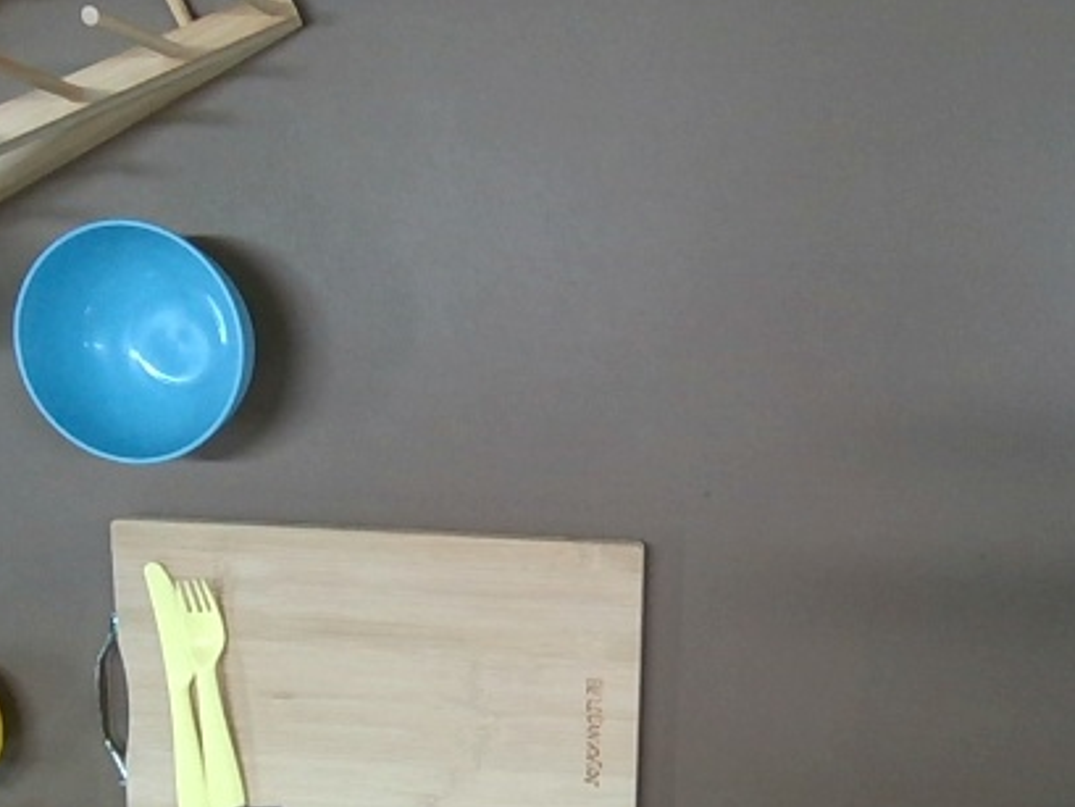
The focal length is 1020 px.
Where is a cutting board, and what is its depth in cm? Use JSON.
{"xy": [429, 690], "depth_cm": 62.8}
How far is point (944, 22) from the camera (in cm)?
55.8
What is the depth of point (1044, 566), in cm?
60.3
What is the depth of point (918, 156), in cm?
57.1
